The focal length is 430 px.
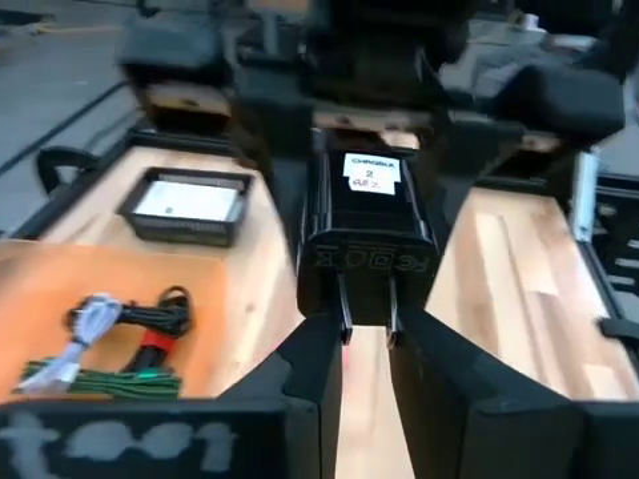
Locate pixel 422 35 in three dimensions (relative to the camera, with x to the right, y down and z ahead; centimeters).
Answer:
(3.7, -7.4, 15.5)

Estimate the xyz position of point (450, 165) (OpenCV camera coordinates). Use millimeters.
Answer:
(47, -27, 155)

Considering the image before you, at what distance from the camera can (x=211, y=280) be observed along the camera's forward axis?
0.467 metres

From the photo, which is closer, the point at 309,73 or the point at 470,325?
the point at 309,73

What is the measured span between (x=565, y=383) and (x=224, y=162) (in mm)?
586

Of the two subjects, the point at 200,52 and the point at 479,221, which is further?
the point at 479,221

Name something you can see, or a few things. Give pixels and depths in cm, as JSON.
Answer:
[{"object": "black block", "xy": [368, 220], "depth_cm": 9.8}, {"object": "orange bin", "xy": [36, 272], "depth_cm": 48.7}]

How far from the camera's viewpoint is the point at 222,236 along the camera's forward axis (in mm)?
552

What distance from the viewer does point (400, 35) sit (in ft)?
0.510

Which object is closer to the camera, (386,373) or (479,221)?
(386,373)

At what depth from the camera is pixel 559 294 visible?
0.527m

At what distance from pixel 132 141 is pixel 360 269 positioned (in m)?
0.760

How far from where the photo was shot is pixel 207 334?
0.444 meters

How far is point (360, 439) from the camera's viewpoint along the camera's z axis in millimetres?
380

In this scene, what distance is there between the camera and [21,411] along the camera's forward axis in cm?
3.6

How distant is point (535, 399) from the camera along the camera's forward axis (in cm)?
5.8

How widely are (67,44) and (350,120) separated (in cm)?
436.1

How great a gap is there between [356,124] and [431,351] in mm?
115
